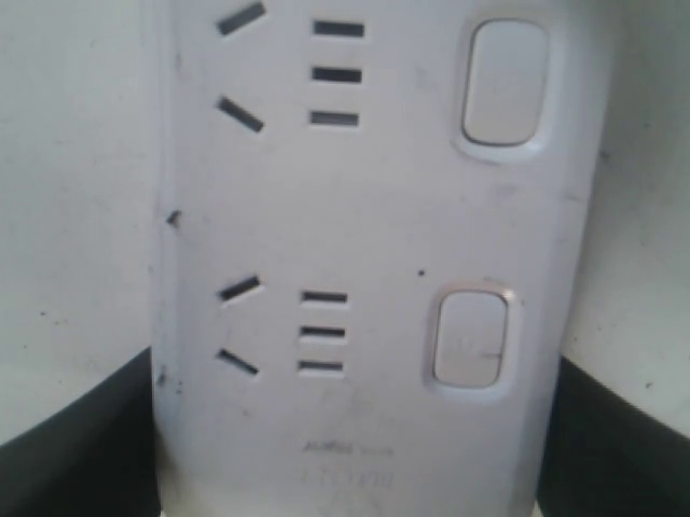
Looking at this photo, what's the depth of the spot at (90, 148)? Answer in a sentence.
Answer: It's roughly 4.5 in from the lens.
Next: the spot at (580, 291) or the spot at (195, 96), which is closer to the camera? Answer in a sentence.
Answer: Pretty sure it's the spot at (195, 96).
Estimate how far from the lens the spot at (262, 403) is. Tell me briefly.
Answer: Depth: 3.0 in.
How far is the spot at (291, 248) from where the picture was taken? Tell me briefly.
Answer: About 2.8 in from the camera.
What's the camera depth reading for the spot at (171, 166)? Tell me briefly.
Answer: Maybe 2.7 in.
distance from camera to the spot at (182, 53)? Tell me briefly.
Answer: Approximately 2.6 in.
